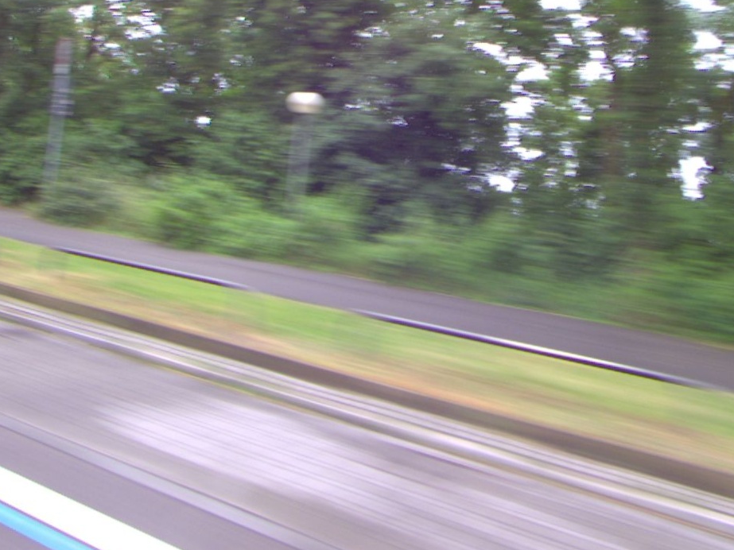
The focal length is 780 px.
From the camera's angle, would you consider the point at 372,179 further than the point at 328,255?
Yes

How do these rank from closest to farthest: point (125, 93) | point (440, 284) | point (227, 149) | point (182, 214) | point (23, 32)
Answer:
point (440, 284) → point (182, 214) → point (227, 149) → point (23, 32) → point (125, 93)

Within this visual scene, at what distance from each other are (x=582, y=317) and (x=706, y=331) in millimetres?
1661

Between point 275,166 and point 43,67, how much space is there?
857cm

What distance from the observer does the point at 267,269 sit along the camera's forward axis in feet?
43.8

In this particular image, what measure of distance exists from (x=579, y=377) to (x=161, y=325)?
3.94 m

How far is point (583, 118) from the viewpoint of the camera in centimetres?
3346

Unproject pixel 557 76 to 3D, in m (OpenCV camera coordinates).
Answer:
(7.63, -7.65, 30.87)

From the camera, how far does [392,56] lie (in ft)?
69.8

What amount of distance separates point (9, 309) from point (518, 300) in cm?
702

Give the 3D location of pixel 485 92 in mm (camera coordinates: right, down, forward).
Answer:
(2966, -4384, 19306)

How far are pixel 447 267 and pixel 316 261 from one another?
8.19 feet

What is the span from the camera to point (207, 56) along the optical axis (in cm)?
2212

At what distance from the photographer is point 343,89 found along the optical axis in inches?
823

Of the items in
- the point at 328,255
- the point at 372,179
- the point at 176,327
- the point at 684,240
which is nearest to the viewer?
the point at 176,327

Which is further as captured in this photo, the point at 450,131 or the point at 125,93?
the point at 125,93

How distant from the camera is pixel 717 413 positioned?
20.5 feet

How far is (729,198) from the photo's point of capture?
22142 mm

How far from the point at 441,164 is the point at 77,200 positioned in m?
9.28

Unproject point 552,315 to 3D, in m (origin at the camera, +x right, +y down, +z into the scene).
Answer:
(2.69, 0.55, 11.43)

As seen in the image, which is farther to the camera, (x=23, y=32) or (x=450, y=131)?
(x=23, y=32)

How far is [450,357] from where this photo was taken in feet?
24.3

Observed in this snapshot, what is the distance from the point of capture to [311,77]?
21759mm
